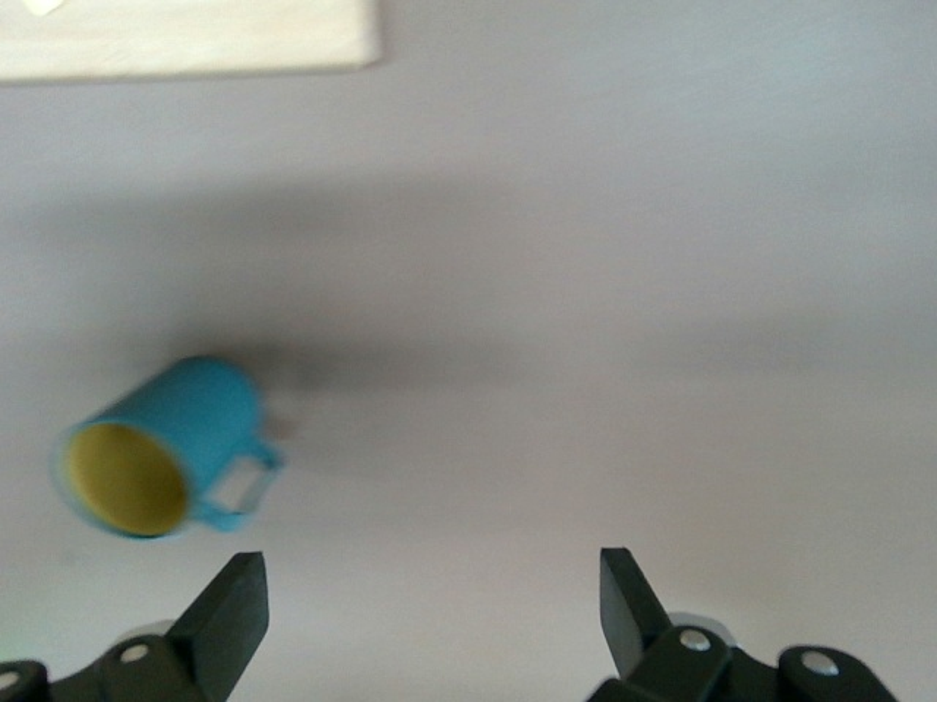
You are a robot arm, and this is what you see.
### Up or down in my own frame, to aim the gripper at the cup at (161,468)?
down

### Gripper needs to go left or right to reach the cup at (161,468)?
left

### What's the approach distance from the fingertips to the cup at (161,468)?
~163 millimeters

